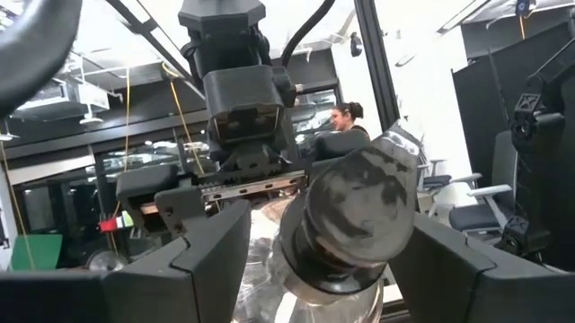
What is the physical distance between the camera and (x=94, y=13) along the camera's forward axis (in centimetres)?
308.1

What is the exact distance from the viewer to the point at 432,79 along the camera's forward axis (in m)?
3.616

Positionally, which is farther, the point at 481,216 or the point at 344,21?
the point at 344,21

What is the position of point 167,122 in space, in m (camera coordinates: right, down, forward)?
(-1.936, -0.667, 4.618)

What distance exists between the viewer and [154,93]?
4.631m

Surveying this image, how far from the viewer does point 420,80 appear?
379.7cm

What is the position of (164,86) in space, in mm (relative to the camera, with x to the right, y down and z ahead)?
(-1991, -1246, 4637)

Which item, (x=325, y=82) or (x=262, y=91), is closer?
(x=262, y=91)

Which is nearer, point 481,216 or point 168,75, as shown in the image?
point 481,216

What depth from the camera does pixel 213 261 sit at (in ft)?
0.229

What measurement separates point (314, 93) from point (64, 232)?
15.003 feet

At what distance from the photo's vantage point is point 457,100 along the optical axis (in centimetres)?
274.0

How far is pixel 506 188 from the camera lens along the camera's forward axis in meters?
1.831

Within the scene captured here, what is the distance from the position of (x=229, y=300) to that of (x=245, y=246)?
19 millimetres

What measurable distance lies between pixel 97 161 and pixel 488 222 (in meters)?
5.142

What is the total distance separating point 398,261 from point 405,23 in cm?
424.1

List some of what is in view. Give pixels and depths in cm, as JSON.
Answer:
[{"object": "black cap", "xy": [355, 220], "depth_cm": 7.3}]

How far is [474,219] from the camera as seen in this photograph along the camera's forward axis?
2.116 m
